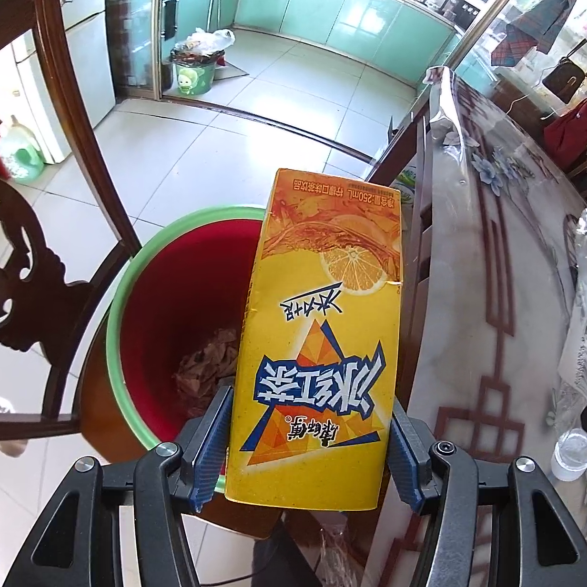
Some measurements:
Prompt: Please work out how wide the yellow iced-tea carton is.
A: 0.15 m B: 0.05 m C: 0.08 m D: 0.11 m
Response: B

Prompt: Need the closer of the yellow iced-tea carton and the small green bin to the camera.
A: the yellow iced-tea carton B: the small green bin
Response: A

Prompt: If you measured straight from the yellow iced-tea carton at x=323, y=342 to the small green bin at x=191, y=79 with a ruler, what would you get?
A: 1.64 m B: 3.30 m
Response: A

